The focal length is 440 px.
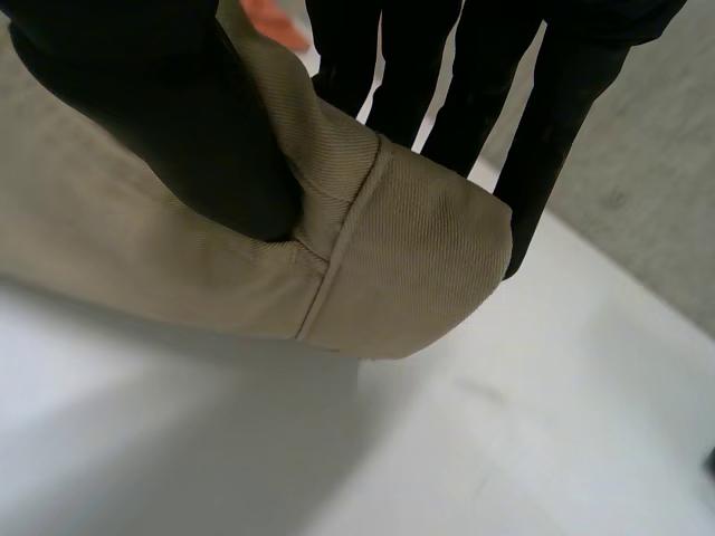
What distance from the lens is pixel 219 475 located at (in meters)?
0.160

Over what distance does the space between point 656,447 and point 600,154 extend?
0.463m

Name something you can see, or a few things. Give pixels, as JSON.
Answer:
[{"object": "beige cloth", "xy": [423, 257]}]

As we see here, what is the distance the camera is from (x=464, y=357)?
0.908ft

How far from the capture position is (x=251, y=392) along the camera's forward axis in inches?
7.40

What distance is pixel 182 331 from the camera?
0.631 ft

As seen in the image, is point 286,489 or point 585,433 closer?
point 286,489

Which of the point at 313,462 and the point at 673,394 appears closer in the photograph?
the point at 313,462

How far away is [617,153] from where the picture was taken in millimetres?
626

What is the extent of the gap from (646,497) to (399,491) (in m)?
0.182

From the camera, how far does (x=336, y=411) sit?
0.201 meters

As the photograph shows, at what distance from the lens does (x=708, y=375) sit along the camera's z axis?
0.472 meters

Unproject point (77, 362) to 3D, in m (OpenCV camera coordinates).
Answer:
(-0.103, 0.037, 0.163)

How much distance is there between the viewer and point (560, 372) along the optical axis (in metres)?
0.320

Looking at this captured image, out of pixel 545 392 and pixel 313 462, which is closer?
pixel 313 462

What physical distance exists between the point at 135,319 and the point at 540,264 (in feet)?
1.353

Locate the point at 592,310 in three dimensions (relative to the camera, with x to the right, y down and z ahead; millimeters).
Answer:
(242, 47, 442)

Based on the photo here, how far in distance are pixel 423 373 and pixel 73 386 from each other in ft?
0.553
